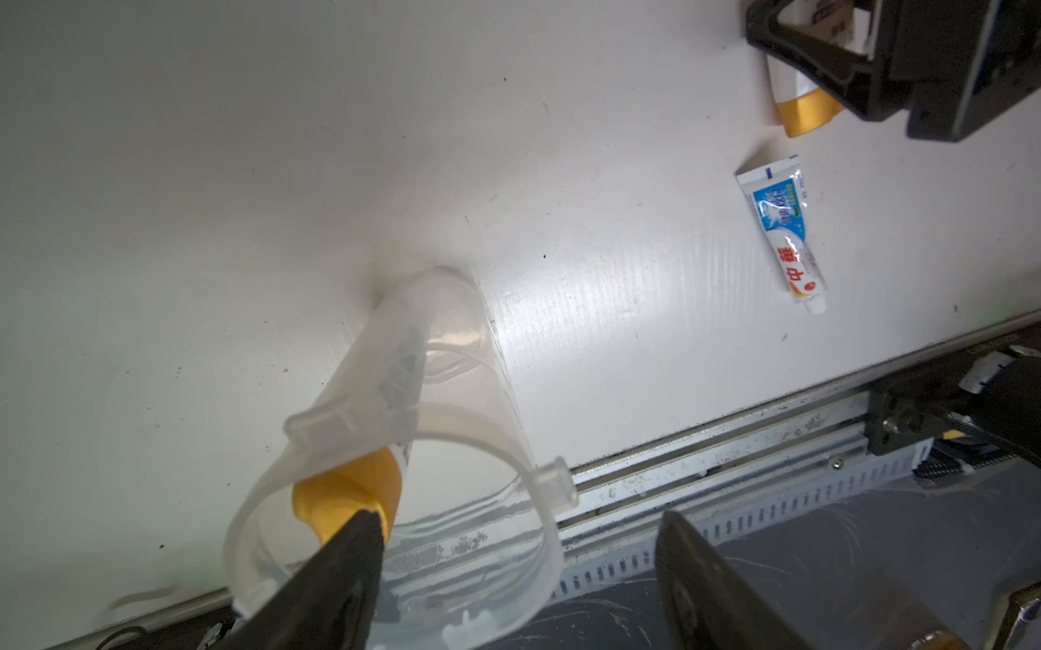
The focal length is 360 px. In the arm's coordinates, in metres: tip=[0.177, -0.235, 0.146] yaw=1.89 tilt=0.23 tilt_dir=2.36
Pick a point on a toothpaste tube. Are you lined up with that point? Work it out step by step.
Toothpaste tube: pixel (771, 186)
Where the gripper would land: (474, 333)
Gap right in the picture ~ 0.170 m
Gap up in the picture ~ 0.075 m
Picture right, in the arm's axes = (cos(yaw), sin(yaw)) = (cos(1.89), sin(1.89)) = (-0.314, 0.949)
Picture up, in the arm's axes = (-sin(yaw), cos(yaw)) = (-0.949, -0.314)
Move = gap right * picture right + gap up * picture up = 0.170 * (-0.314, 0.949) + 0.075 * (-0.949, -0.314) = (-0.125, 0.138) m
Target = tip + move = (0.177, -0.235) + (-0.125, 0.138) = (0.052, -0.097) m
Length of the move = sqrt((-0.125)**2 + 0.138**2) = 0.186 m
Lined up (within 0.02 m)? 0.186 >= 0.02, so no
